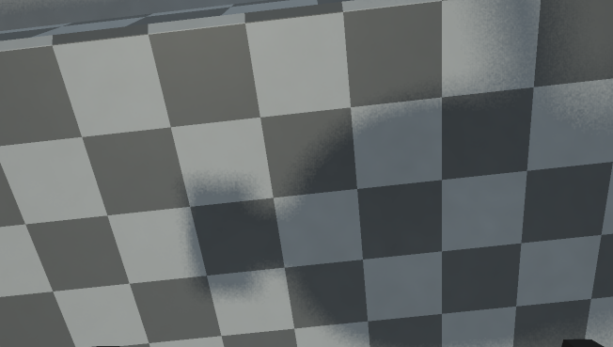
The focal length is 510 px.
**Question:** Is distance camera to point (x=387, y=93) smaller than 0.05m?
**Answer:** No

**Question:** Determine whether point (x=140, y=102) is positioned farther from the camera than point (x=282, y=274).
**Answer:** No

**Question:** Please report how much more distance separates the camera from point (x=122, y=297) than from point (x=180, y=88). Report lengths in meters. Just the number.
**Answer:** 0.026

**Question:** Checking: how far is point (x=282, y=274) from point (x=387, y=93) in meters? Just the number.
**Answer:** 0.063

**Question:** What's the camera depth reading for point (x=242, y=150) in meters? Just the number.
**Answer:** 0.138

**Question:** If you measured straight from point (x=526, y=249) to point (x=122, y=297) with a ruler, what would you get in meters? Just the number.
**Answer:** 0.124

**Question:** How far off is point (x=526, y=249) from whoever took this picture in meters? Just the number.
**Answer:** 0.151

